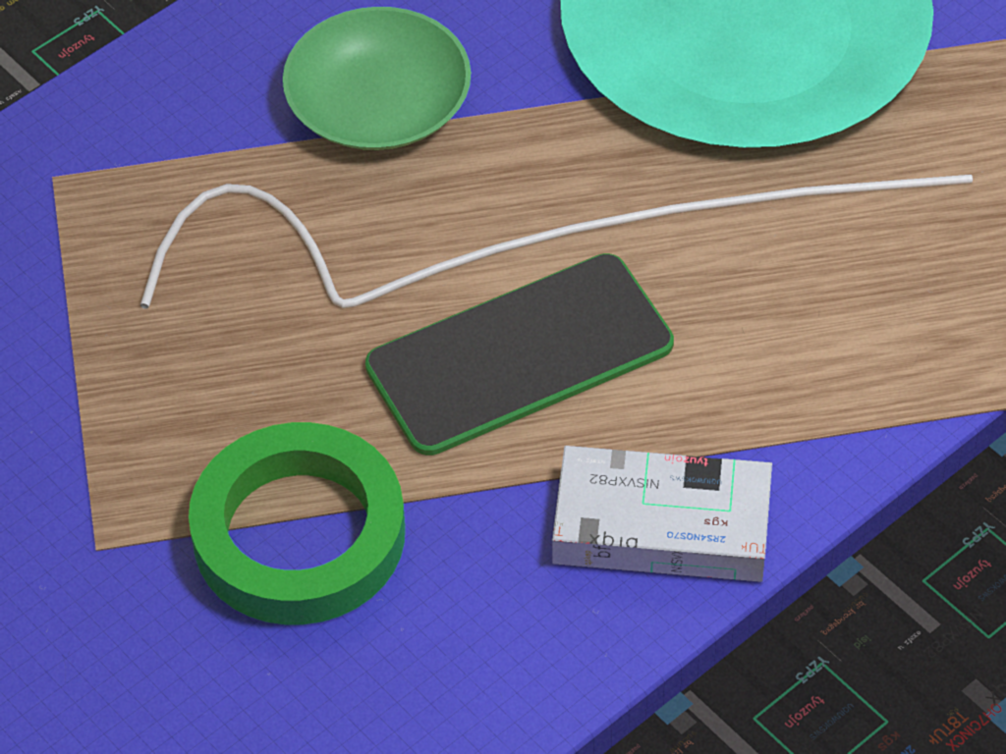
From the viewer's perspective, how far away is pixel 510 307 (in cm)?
172.4

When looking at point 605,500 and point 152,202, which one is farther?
point 152,202

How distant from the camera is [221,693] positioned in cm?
159.2

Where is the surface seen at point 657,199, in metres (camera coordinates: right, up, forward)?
(0.089, 0.102, 1.779)

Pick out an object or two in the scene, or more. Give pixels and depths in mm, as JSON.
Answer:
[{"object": "phone", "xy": [518, 353], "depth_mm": 1705}, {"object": "box", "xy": [662, 513], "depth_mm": 1622}]

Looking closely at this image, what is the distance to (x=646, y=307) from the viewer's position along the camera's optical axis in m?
1.72

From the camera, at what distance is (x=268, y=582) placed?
1.60m

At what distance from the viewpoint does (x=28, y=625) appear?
161.8cm

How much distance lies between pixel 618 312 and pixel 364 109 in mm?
213

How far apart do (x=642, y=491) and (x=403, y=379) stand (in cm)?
15.5

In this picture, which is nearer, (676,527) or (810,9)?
(676,527)

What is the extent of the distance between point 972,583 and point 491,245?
37.71 inches

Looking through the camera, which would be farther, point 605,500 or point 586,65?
point 586,65

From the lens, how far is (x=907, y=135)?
1804 mm

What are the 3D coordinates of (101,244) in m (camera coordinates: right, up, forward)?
(-0.229, 0.075, 1.767)

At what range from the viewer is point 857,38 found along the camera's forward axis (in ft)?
6.04

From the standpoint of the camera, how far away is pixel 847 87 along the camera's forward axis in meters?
1.81

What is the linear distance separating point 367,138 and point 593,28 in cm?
15.3
